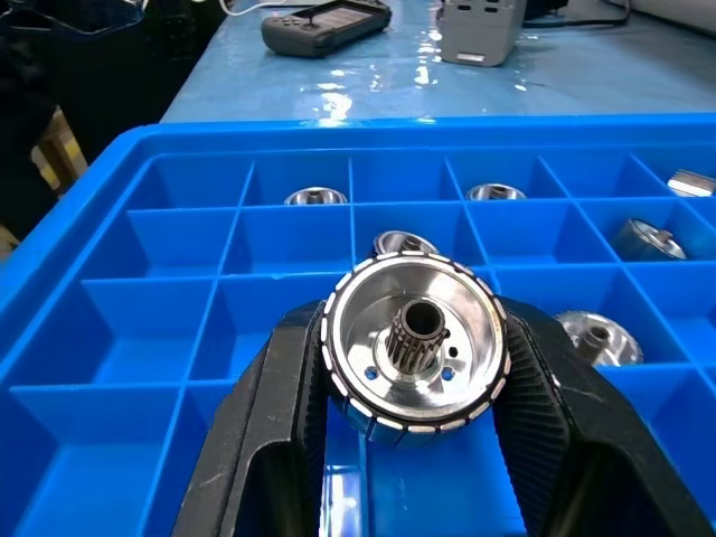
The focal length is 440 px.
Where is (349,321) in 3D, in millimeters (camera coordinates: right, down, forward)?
(-1, 10, 86)

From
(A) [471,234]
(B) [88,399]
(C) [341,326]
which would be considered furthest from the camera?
(A) [471,234]

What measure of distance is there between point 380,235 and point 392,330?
4.19 inches

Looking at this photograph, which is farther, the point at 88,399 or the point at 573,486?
the point at 88,399

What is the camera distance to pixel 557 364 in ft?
0.231

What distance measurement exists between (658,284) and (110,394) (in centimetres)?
19.7

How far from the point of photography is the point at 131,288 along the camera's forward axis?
0.527 ft

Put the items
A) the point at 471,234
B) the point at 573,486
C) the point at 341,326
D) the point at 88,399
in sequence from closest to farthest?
1. the point at 573,486
2. the point at 341,326
3. the point at 88,399
4. the point at 471,234

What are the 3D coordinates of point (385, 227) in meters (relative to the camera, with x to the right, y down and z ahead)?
(0.014, -0.019, 0.198)

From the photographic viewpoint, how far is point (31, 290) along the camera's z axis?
14.2 centimetres

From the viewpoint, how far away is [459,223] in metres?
0.197

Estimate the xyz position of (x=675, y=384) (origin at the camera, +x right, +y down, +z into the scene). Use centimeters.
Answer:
(9.9, 3.5, 13.6)

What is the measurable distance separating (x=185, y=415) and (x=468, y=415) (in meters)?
0.083

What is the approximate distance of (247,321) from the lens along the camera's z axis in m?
0.169

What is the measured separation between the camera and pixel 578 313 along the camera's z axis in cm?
16.2

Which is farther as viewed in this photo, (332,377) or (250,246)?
(250,246)

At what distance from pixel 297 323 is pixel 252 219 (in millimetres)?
120

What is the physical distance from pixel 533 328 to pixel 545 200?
5.27 inches

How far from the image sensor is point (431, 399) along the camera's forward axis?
78 mm

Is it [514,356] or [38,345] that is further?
[38,345]

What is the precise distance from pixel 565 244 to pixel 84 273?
0.654ft

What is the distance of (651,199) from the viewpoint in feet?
0.653

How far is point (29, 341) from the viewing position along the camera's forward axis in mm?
134
